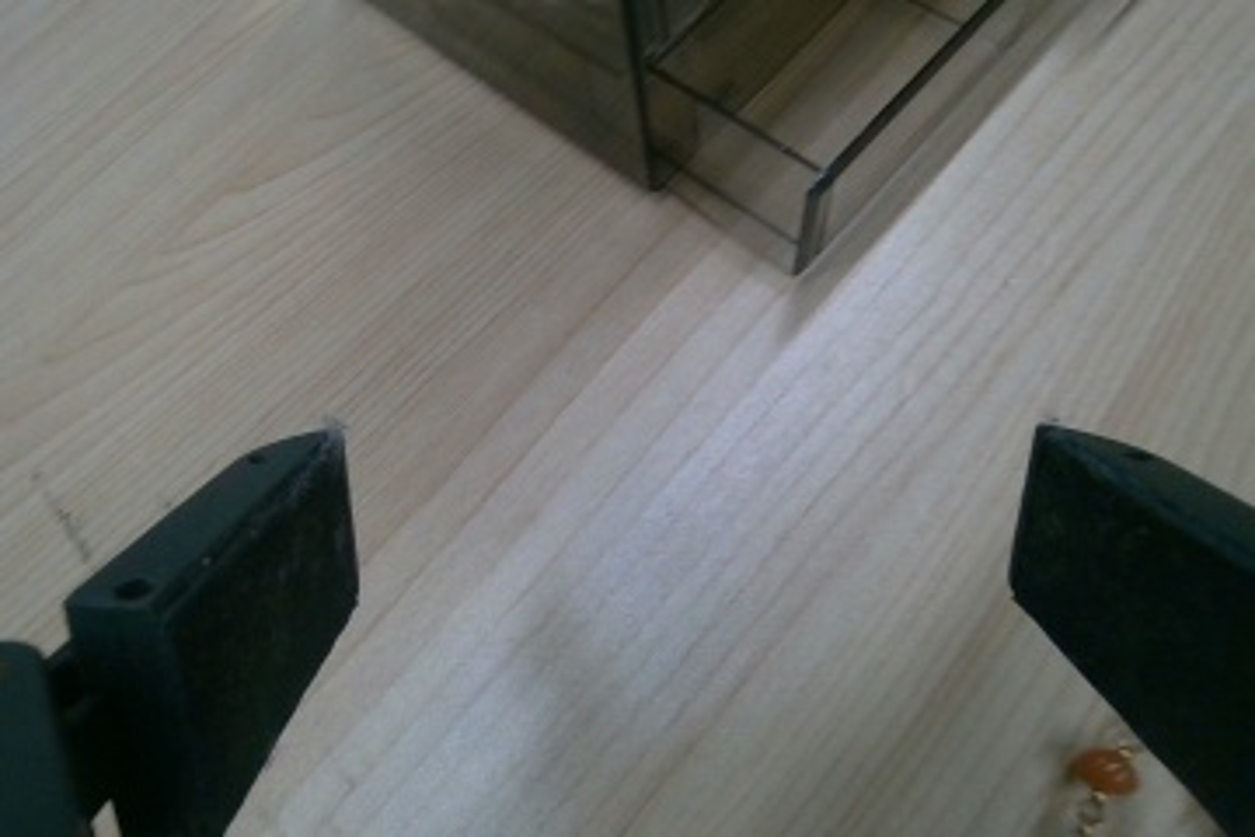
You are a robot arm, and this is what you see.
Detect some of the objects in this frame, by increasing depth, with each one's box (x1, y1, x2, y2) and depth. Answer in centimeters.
brown bead bracelet: [1067, 743, 1140, 837]; 12.5 cm
transparent gray drawer box: [373, 0, 1070, 272]; 18.3 cm

